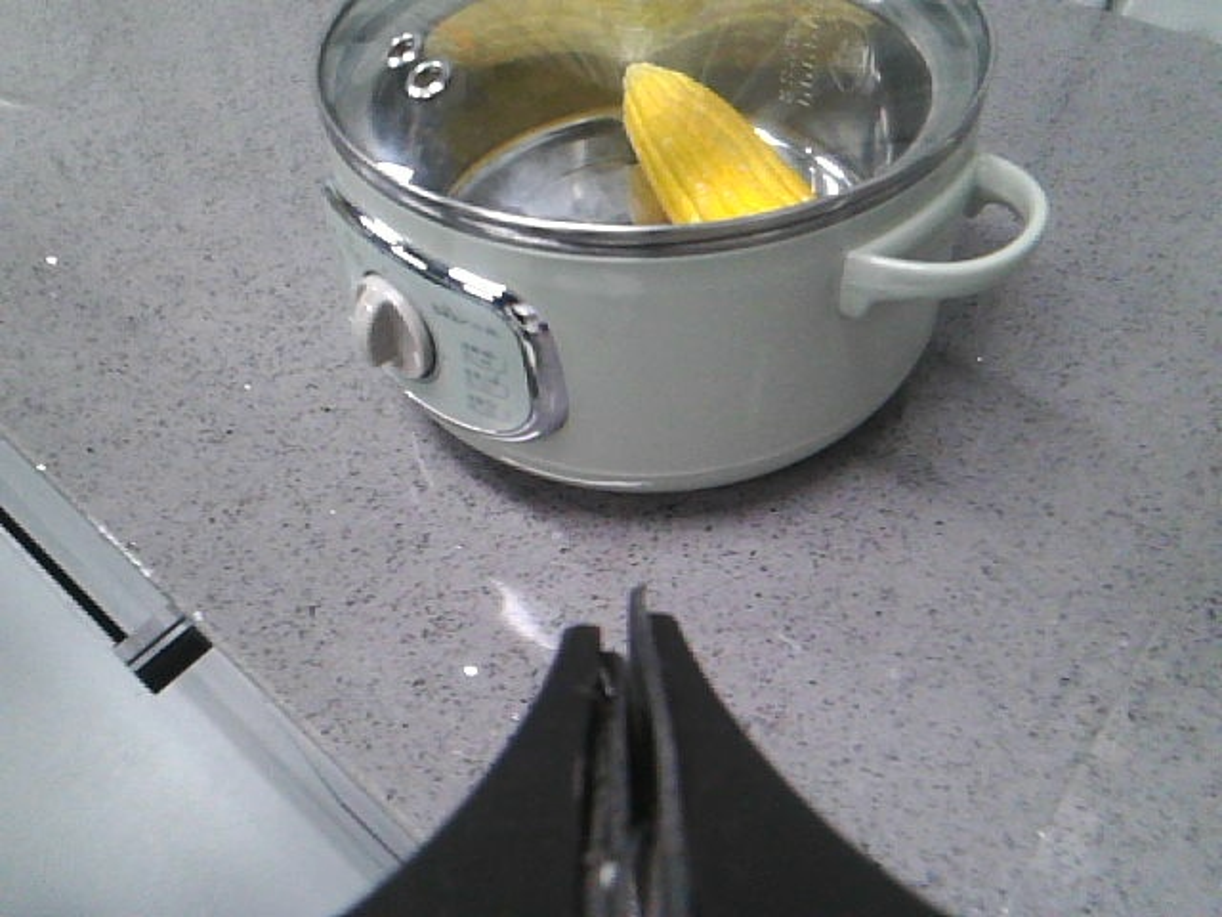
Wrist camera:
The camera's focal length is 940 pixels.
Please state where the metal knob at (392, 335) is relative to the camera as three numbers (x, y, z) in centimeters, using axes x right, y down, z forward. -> (-7.3, -3.5, 32.4)
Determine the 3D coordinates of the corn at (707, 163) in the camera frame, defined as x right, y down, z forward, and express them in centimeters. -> (4.0, -10.6, 36.6)
